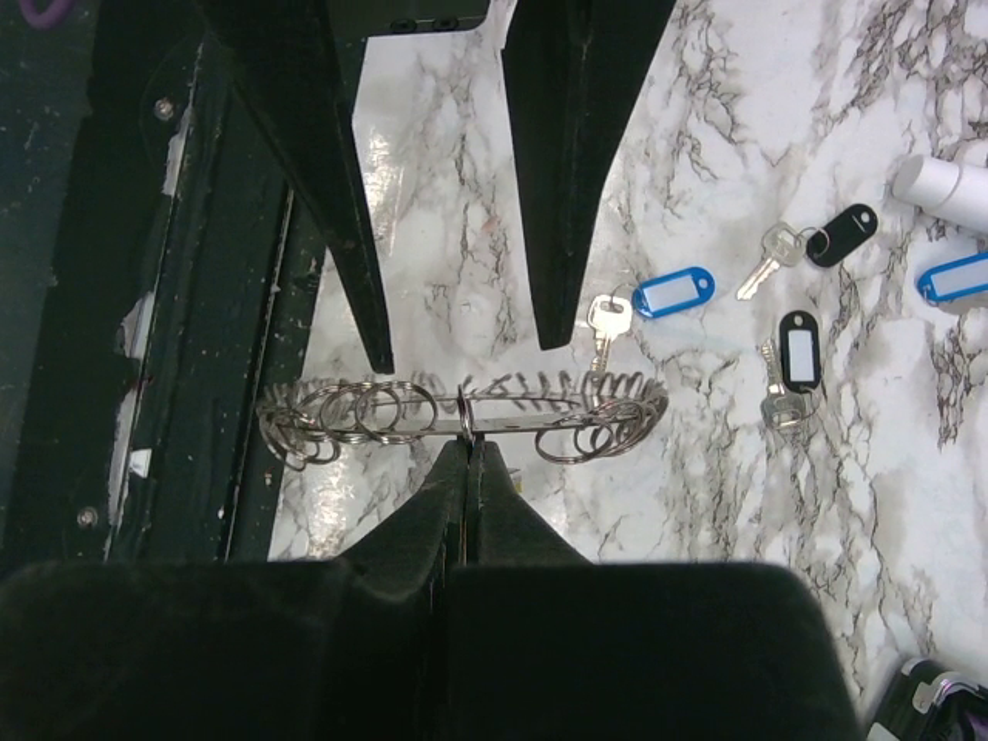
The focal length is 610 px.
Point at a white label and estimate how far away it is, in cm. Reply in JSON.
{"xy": [800, 338], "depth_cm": 35.1}
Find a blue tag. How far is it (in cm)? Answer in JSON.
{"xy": [676, 292], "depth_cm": 35.0}
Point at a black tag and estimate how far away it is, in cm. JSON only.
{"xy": [856, 224], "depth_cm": 35.2}
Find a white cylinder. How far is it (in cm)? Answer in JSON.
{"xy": [948, 192], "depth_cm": 33.0}
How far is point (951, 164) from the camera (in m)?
0.331
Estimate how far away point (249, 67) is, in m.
0.088
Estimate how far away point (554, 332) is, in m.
0.139
